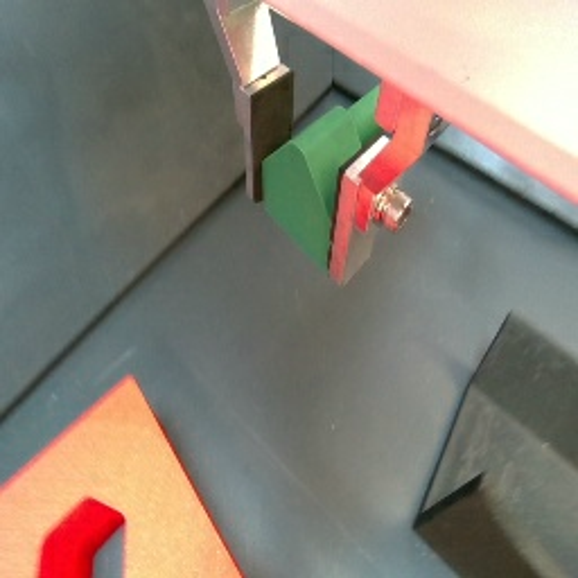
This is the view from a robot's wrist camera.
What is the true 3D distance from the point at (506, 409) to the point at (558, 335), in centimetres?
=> 7.2cm
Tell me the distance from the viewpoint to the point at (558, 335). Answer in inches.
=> 9.6in
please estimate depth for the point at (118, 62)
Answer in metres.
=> 0.233m
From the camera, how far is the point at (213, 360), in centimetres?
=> 22.9cm
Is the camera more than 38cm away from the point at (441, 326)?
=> Nope
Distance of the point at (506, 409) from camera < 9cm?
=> Nope
